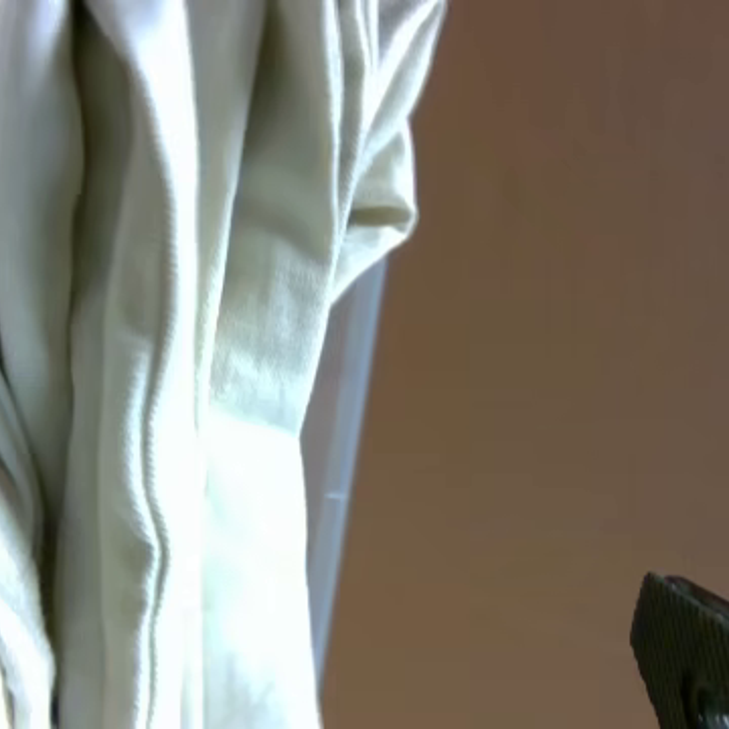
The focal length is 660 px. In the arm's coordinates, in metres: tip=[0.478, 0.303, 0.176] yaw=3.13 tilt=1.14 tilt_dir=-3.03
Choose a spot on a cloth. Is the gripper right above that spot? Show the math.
Cloth: at (49, 201)
Going straight down, the gripper lands at: (96, 528)
Error right in the picture: about 0.008 m (measured parallel to the ground, though from here the point appears left of the landing spot)
Error up in the picture: about 0.054 m
Picture right, in the arm's axes = (cos(yaw), sin(yaw)) = (cos(3.13), sin(3.13)) = (-1.000, 0.012)
Picture up, in the arm's axes = (-sin(yaw), cos(yaw)) = (-0.012, -1.000)
Move = error right * picture right + error up * picture up = 0.008 * (-1.000, 0.012) + 0.054 * (-0.012, -1.000) = (-0.009, -0.054) m
Goal = tip + move = (0.478, 0.303) + (-0.009, -0.054) = (0.469, 0.249) m
Distance to move = sqrt((-0.009)^2 + (-0.054)^2) = 0.055 m
Lined up (within 0.02 m)? 0.055 >= 0.02, so no
